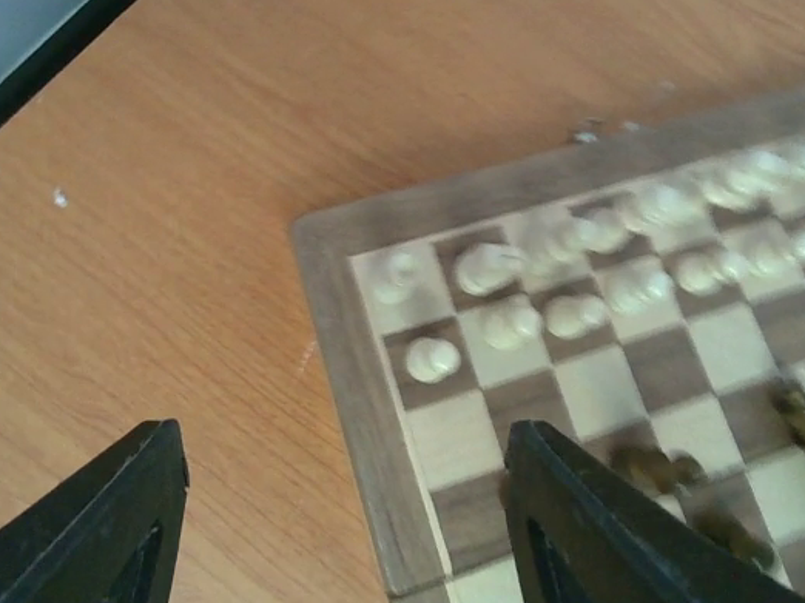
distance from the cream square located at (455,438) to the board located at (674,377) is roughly 9.4 cm
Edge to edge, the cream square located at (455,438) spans 3.2 cm.
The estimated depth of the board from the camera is 23.9 cm.
